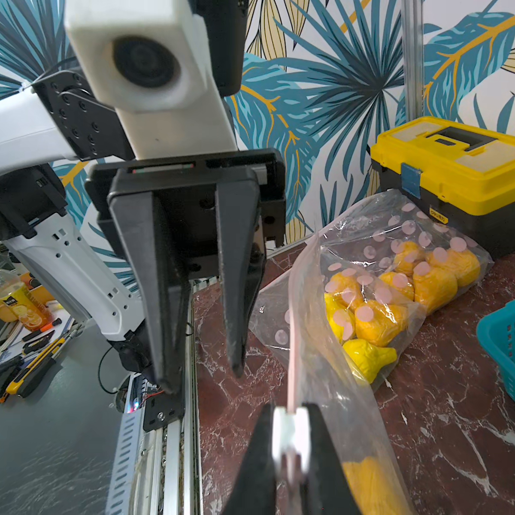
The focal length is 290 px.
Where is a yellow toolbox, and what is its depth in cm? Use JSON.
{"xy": [482, 177], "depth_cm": 46.1}
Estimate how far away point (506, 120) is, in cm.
56.7
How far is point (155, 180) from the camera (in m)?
0.139
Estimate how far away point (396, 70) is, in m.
0.734
